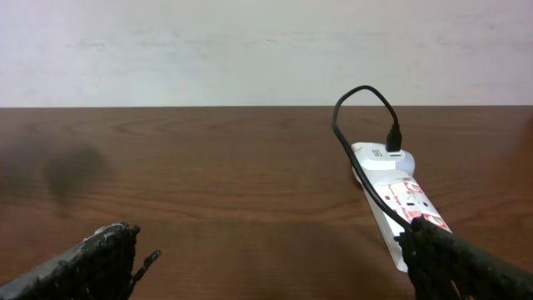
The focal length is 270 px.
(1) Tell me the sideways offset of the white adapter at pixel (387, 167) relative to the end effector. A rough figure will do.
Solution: 15 centimeters right.
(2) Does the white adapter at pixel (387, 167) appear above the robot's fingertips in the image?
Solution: Yes.
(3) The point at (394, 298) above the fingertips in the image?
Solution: No.
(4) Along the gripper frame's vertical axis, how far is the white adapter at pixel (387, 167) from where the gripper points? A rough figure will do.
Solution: 9 centimeters down.
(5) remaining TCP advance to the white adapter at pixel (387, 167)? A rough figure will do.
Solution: 22 centimeters.
